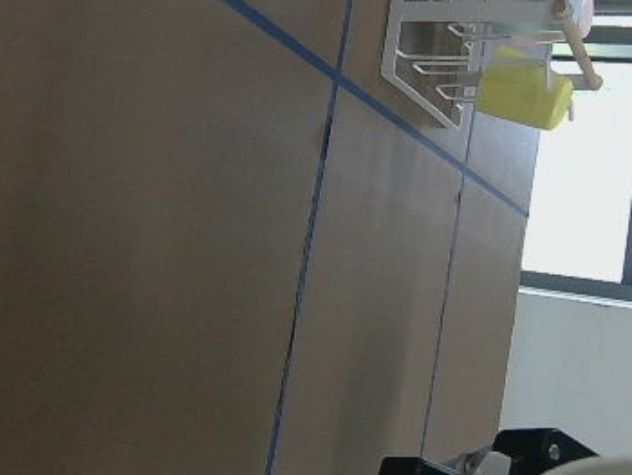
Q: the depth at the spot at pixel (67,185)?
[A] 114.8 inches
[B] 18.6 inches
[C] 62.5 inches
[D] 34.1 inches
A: [B]
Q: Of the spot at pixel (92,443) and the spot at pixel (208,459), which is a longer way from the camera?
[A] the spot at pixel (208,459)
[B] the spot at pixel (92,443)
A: [A]
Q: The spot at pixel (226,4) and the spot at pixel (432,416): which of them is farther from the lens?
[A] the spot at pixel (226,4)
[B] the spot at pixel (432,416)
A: [B]
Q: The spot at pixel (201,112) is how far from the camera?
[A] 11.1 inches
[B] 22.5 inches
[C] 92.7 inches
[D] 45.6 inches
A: [B]
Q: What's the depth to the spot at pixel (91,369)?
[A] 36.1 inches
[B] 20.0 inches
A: [B]
